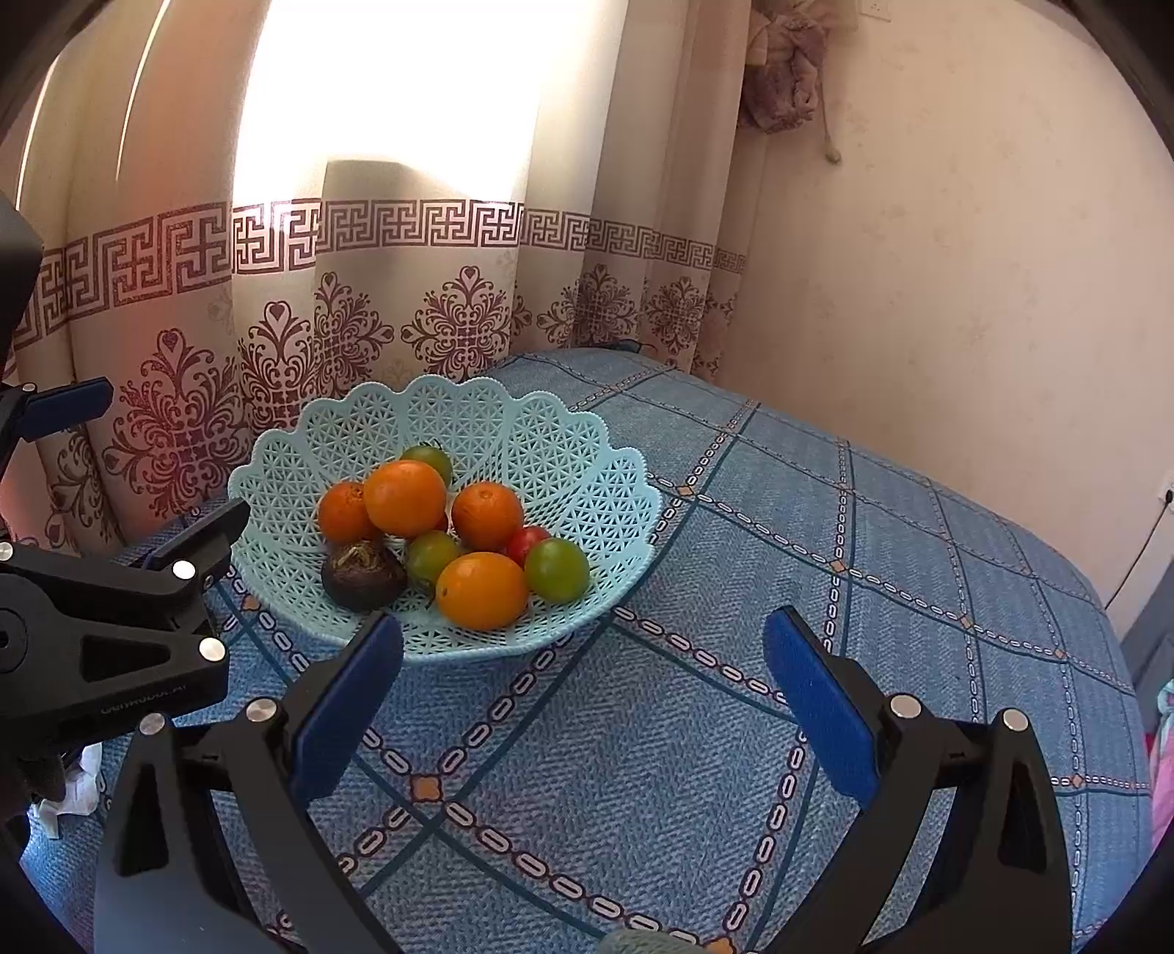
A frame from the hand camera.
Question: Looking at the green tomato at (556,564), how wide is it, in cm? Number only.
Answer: 2.9

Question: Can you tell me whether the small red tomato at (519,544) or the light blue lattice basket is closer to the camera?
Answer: small red tomato

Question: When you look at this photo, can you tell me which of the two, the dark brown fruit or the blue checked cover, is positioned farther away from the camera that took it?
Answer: dark brown fruit

